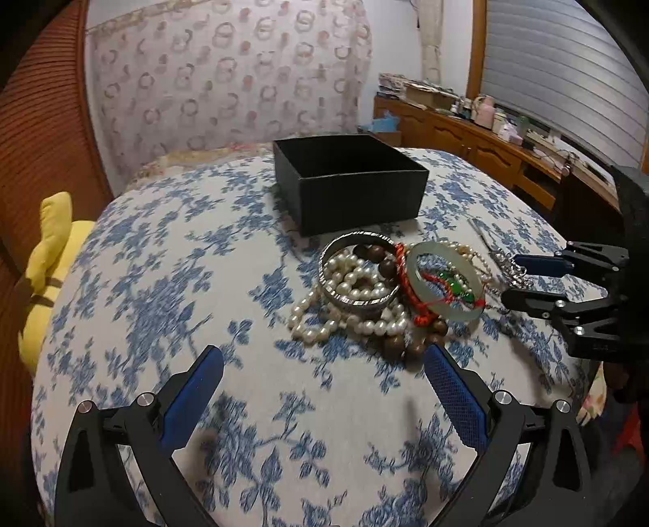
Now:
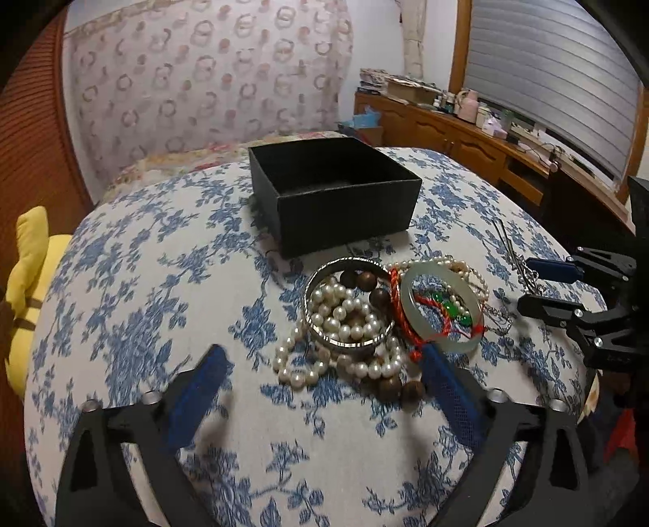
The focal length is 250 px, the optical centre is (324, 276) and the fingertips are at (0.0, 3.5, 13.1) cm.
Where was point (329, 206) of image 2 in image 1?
[345, 191]
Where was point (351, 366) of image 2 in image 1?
[359, 325]
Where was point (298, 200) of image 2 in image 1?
[317, 183]
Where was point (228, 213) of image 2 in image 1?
[252, 199]
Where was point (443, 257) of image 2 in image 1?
[449, 242]
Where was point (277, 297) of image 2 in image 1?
[295, 268]
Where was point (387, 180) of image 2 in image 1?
[397, 169]
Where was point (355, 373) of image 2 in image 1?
[363, 332]
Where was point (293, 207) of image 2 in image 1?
[312, 189]
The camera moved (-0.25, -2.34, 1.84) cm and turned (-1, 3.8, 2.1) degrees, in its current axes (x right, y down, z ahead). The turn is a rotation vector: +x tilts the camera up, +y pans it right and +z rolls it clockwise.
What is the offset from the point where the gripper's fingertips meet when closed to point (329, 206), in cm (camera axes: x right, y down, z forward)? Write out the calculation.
Match in image 1: (345, 191)
Lens distortion: too large to triangulate
Depth ≈ 17.6 cm
Right of the camera = (x − centre x) × depth / focal length = (329 − 324) × 17.6 / 250 = 0.4 cm
Down from the camera = (y − centre y) × depth / focal length = (206 − 276) × 17.6 / 250 = -4.9 cm
From the fingertips = (right, down, depth) − fingertips = (0.4, -4.9, 17.6) − (0.0, 3.5, 13.1) = (0.4, -8.4, 4.5) cm
Would the fingertips close on that exact spot? no
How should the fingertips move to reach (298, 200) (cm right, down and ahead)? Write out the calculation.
Match in image 1: (317, 183)
Lens distortion: too large to triangulate
Depth ≈ 16.1 cm
Right of the camera = (x − centre x) × depth / focal length = (298 − 324) × 16.1 / 250 = -1.7 cm
Down from the camera = (y − centre y) × depth / focal length = (200 − 276) × 16.1 / 250 = -4.9 cm
From the fingertips = (right, down, depth) − fingertips = (-1.7, -4.9, 16.1) − (0.0, 3.5, 13.1) = (-1.7, -8.4, 3.0) cm
Would the fingertips close on that exact spot? no
